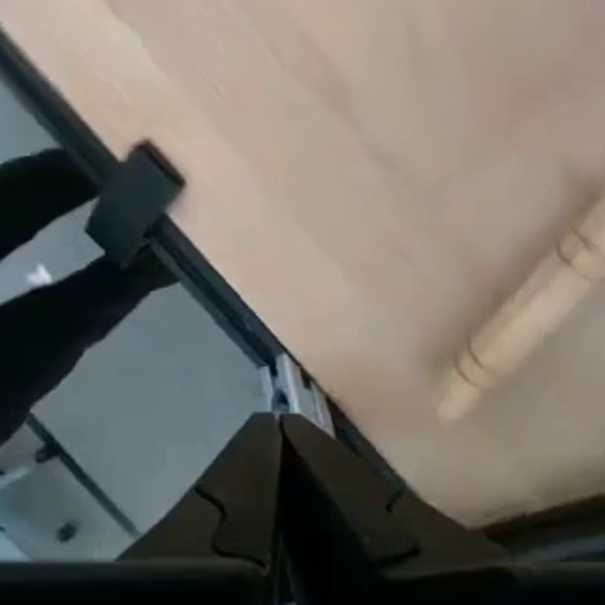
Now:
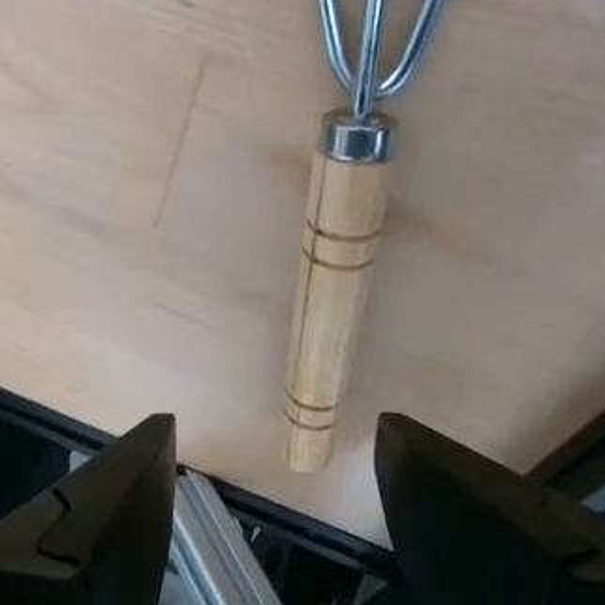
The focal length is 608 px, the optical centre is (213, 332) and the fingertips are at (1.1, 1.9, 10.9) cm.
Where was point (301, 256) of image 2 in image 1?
[552, 254]
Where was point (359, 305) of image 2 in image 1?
[573, 307]
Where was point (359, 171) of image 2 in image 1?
out of view
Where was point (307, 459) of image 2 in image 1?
[458, 407]
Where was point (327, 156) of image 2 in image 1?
out of view
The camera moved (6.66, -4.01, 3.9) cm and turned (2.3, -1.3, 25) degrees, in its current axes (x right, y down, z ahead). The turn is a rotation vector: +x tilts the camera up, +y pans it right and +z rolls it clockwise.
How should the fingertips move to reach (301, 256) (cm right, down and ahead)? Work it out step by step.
Match in image 1: (552, 254)
Lens distortion: small
Without the rotation = (552, 254) rotated by (-2.3, 1.3, -25) degrees = (507, 138)
Shift in x = 507 - 301 = 206 px
Pixels from centre = 507 - 213 = 294 px
Depth = (focal length × move right - pixels from centre × move ahead) / shift = (608 × 6.66 - 294 × 3.9) / 206 = (4049.28 - 1146.6) / 206 = 2902.68 / 206 = 14.1 cm
Right of the camera = (x - centre x) × depth / focal length = (301 - 213) × 14.1 / 608 = 2.0 cm
Down from the camera = (y - centre y) × depth / focal length = (256 - 332) × 14.1 / 608 = -1.8 cm
Offset = (right, down, depth) - fingertips = (2.0, -1.8, 14.1) - (1.1, 1.9, 10.9) = (0.9, -3.7, 3.2) cm
Would closing now pinch that exact spot? no
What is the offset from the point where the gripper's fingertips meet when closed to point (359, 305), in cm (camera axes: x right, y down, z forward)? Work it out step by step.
Match in image 1: (573, 307)
Lens distortion: small
Without the rotation = (573, 307) rotated by (-2.3, 1.3, -25) degrees = (550, 177)
Shift in x = 550 - 359 = 191 px
Pixels from centre = 550 - 213 = 337 px
Depth = (focal length × move right - pixels from centre × move ahead) / shift = (608 × 6.66 - 337 × 3.9) / 191 = (4049.28 - 1314.3) / 191 = 2734.98 / 191 = 14.3 cm
Right of the camera = (x - centre x) × depth / focal length = (359 - 213) × 14.3 / 608 = 3.4 cm
Down from the camera = (y - centre y) × depth / focal length = (305 - 332) × 14.3 / 608 = -0.6 cm
Offset = (right, down, depth) - fingertips = (3.4, -0.6, 14.3) - (1.1, 1.9, 10.9) = (2.3, -2.5, 3.4) cm
Would closing now pinch that exact spot? no
